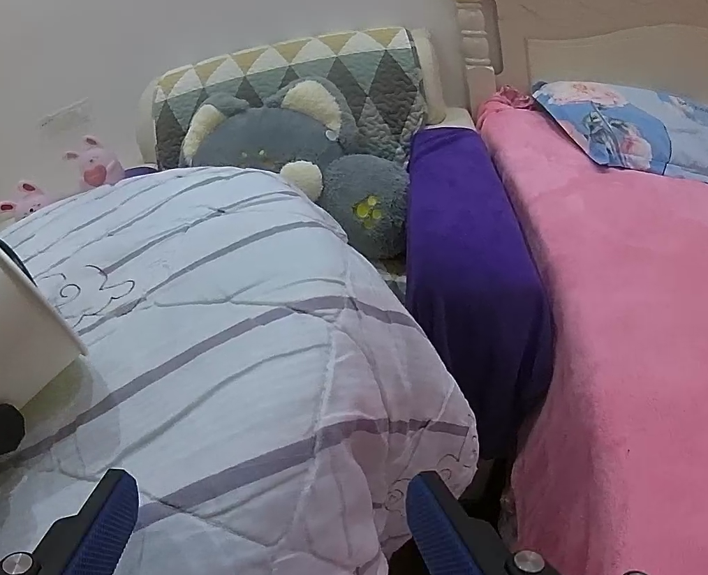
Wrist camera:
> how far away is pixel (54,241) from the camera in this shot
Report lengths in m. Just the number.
0.320
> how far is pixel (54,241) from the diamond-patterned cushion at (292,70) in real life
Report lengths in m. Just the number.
0.749
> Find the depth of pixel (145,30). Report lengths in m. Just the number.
0.980
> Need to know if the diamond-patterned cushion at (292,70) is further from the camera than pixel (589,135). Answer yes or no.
Yes.
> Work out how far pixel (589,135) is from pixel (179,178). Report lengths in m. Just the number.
0.695
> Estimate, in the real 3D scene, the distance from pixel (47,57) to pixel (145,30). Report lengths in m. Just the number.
0.396
